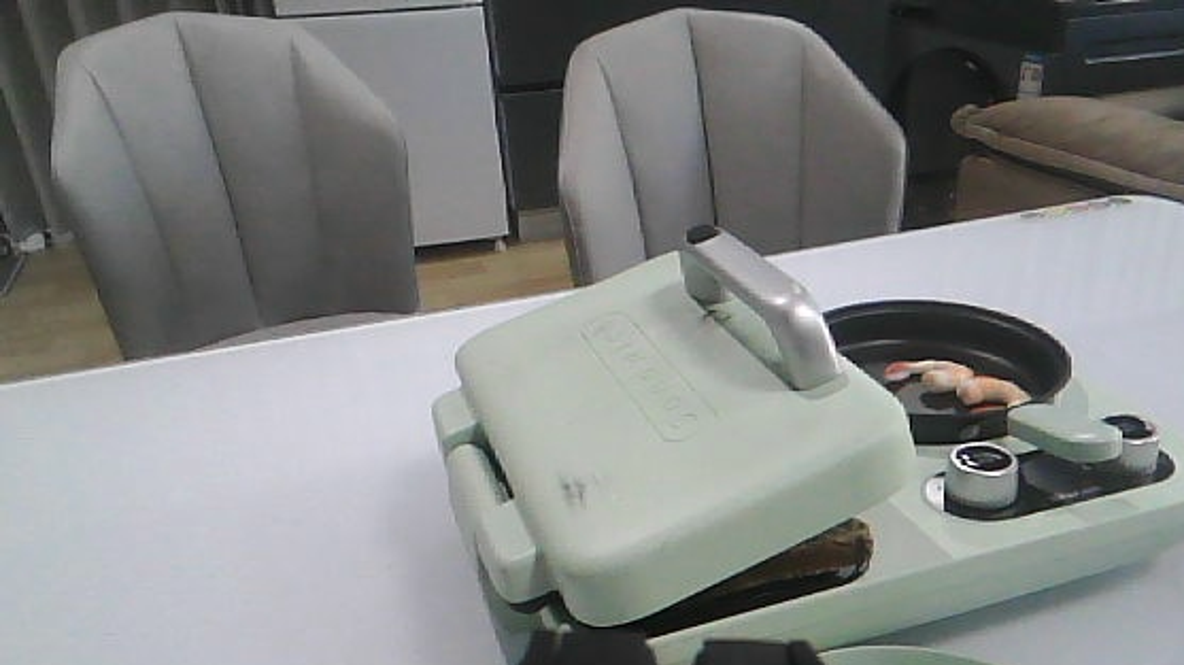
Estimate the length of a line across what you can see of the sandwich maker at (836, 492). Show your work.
True size ≈ 17.4 cm
Endpoints: (772, 264), (876, 634)
Apparent size = √((876 - 772)² + (634 - 264)²) = 384 px
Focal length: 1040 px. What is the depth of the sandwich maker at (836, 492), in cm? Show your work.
Distance from the camera = focal length · true size / apparent size = 1040 · 17.4 / 384 = 47.1 cm
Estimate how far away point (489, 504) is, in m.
0.48
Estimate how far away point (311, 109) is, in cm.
158.9
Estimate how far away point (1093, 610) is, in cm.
52.4
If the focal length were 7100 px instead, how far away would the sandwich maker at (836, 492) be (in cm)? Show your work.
Distance from the camera = focal length · true size / apparent size = 7100 · 17.4 / 384 = 321.7 cm
